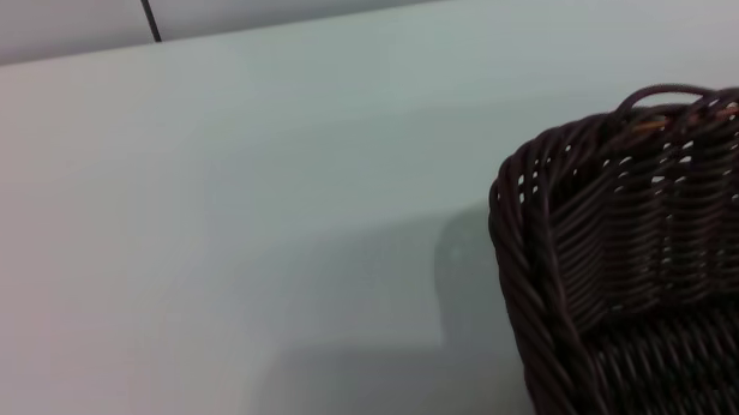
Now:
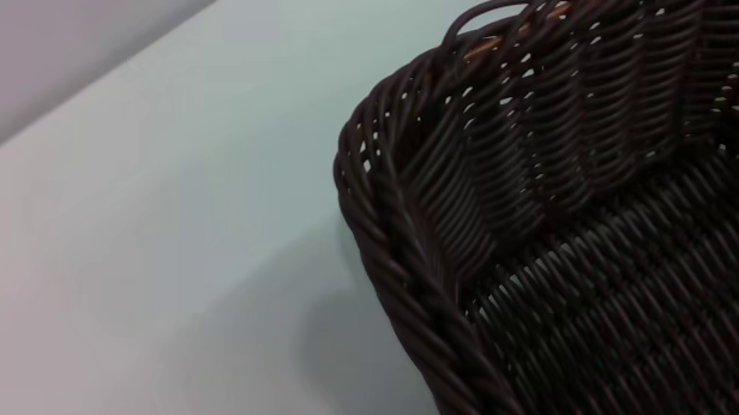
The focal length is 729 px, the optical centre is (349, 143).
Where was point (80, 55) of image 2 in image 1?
[297, 10]
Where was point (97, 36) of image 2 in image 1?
[319, 0]
